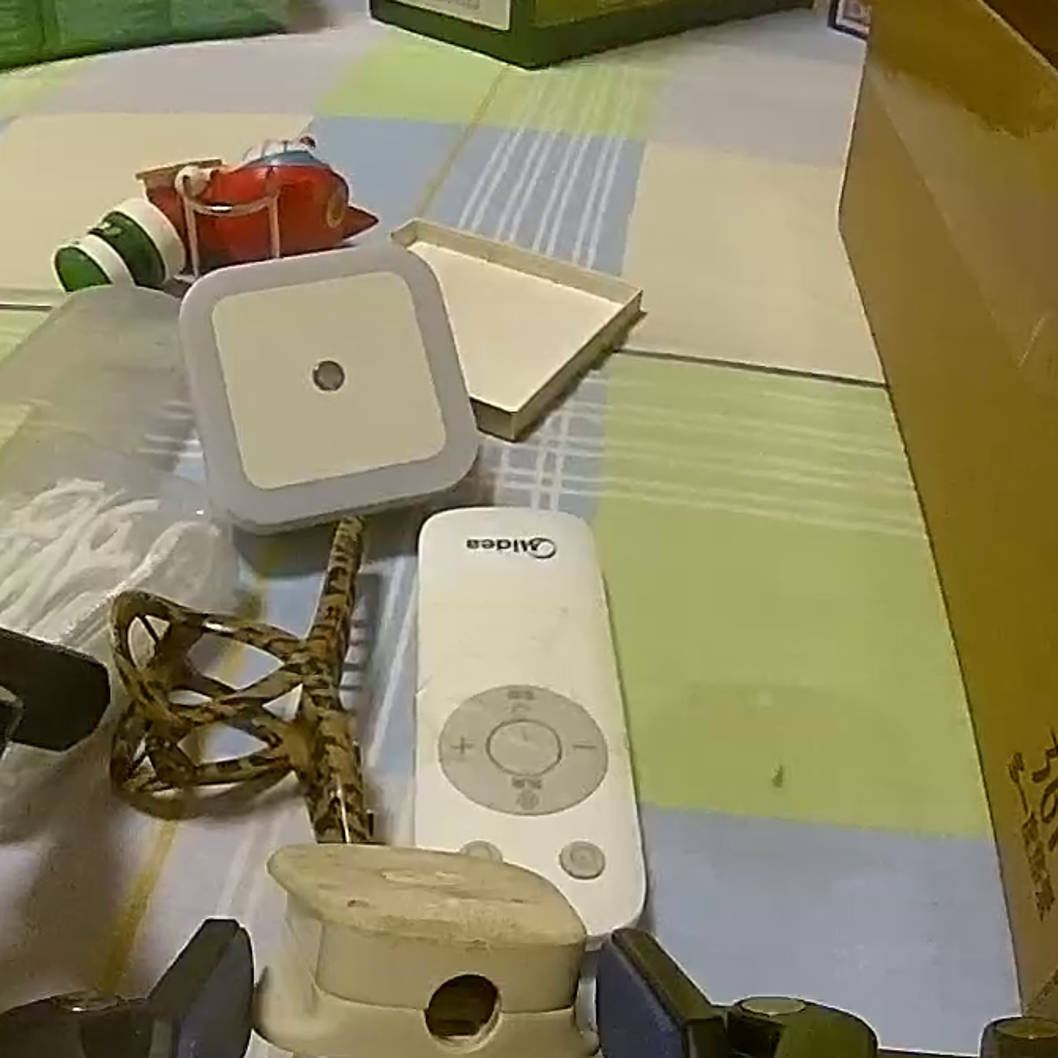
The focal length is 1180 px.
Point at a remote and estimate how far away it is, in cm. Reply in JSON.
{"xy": [521, 765], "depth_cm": 21.8}
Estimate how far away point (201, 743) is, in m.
0.239
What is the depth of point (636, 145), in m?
0.462
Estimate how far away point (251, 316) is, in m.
0.268
